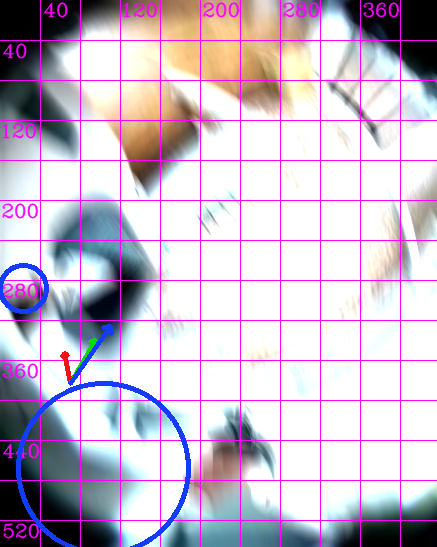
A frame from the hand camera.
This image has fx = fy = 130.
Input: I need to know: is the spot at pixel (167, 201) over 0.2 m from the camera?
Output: yes
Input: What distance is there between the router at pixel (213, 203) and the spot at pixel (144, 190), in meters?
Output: roughly 0.958 m
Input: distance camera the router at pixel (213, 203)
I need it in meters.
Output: roughly 0.582 m
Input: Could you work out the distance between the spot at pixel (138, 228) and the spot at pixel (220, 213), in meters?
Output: roughly 0.942 m
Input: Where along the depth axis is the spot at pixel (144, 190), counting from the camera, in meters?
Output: roughly 1.027 m
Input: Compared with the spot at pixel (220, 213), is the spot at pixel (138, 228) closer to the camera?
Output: yes
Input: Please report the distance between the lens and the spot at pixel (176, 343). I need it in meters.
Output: roughly 1.202 m
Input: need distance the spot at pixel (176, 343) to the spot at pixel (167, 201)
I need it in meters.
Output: roughly 1.280 m
